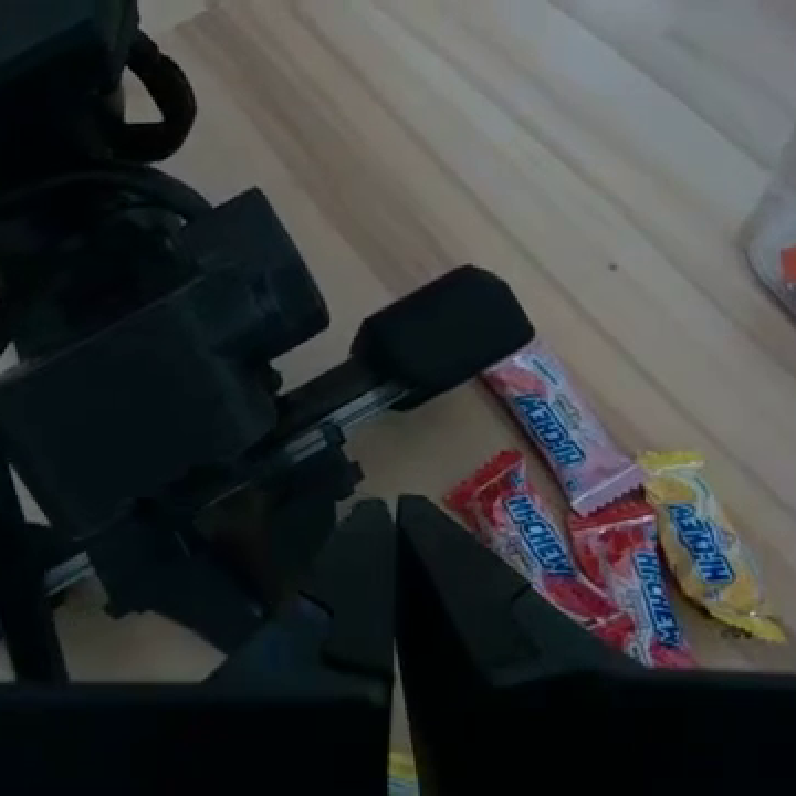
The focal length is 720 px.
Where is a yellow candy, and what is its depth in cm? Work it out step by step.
Pixel: (708, 556)
Edge pixels: (658, 454), (745, 631)
Apparent span = √((745 − 658)² + (631 − 454)²) = 197 px
Physical span ≈ 5.6 cm
Depth = focal length × physical span ÷ apparent span = 720 × 5.6 ÷ 197 = 20.5 cm
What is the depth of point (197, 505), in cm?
18.0
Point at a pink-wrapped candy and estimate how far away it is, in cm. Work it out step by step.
Pixel: (600, 474)
Edge pixels: (537, 445), (588, 410)
Apparent span = √((588 − 537)² + (445 − 410)²) = 62 px
Physical span ≈ 2.0 cm
Depth = focal length × physical span ÷ apparent span = 720 × 2.0 ÷ 62 = 23.2 cm
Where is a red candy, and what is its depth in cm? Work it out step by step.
Pixel: (498, 505)
Edge pixels: (478, 473), (628, 636)
Apparent span = √((628 − 478)² + (636 − 473)²) = 222 px
Physical span ≈ 6.1 cm
Depth = focal length × physical span ÷ apparent span = 720 × 6.1 ÷ 222 = 19.8 cm
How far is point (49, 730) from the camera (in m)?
0.036
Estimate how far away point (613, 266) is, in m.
0.258
